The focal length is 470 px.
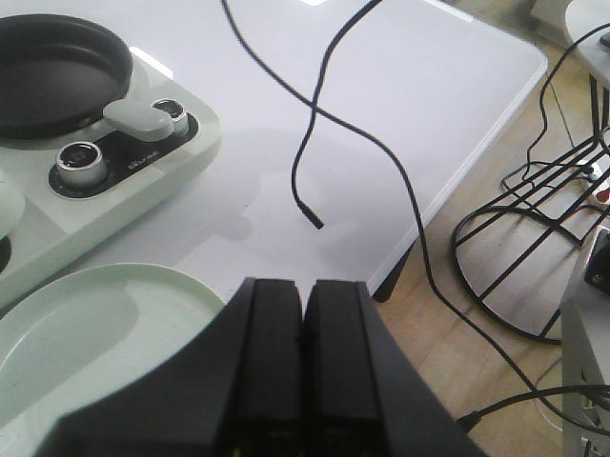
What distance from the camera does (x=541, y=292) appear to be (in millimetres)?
1496

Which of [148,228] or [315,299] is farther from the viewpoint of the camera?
[148,228]

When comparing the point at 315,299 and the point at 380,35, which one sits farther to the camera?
the point at 380,35

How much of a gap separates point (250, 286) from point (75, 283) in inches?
12.00

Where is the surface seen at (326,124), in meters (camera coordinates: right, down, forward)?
(0.024, -0.098, 0.549)

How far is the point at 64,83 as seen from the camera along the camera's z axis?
446 millimetres

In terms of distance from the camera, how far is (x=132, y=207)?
0.379 metres

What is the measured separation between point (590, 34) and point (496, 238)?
3.028 feet

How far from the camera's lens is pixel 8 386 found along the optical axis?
322 mm

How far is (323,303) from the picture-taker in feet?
0.332

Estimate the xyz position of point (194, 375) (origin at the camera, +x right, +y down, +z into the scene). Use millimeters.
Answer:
(-18, 27, 75)

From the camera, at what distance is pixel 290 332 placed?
9.2cm

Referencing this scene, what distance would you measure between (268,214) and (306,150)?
100 millimetres

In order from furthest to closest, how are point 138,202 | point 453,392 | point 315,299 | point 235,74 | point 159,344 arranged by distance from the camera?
1. point 453,392
2. point 235,74
3. point 138,202
4. point 159,344
5. point 315,299

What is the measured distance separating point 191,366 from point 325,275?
34.7 cm

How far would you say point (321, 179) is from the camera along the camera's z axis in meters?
0.494

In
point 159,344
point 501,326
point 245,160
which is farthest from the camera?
point 501,326

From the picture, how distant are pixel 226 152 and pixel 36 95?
0.180 meters

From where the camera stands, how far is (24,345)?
33.9cm

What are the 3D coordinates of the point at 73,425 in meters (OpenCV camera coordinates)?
(-0.030, 0.029, 0.062)

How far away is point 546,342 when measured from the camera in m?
1.377

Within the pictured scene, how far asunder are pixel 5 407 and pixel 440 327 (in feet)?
4.028

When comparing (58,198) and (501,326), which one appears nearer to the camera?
(58,198)
